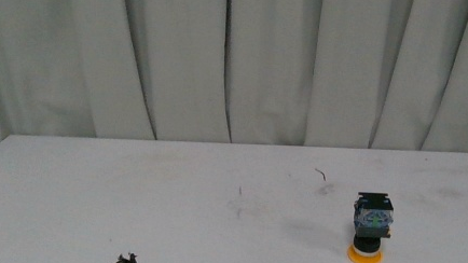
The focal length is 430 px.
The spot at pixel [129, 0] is 0.223 m above the table.
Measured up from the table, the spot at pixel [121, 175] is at 0.000 m.
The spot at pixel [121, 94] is 0.086 m above the table.
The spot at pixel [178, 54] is 0.153 m above the table.
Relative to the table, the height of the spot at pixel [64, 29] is 0.180 m.
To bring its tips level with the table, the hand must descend 0.259 m.
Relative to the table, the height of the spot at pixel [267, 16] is 0.211 m.
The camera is 0.330 m above the table.
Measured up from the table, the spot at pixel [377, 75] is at 0.133 m.
